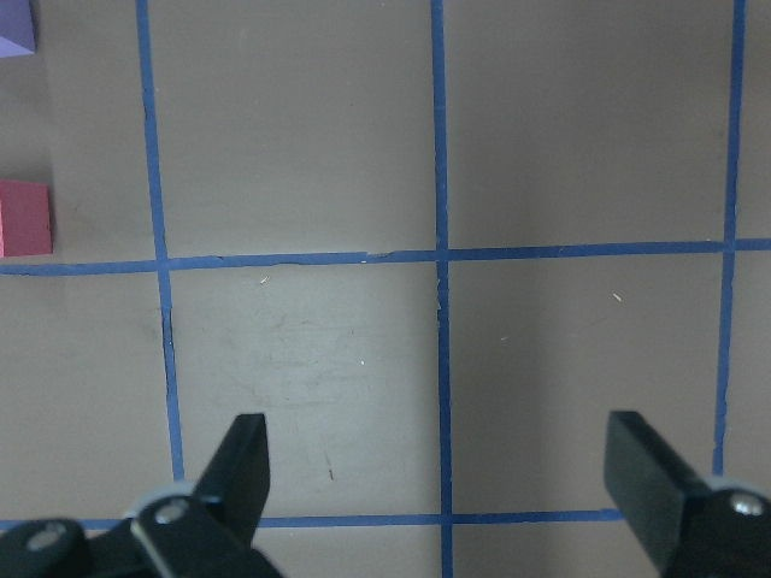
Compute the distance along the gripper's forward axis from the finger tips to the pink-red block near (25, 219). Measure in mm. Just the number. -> 300
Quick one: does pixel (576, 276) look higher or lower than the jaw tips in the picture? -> higher
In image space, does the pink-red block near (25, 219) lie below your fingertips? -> no
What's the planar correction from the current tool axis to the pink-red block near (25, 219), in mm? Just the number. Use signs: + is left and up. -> (317, 31)
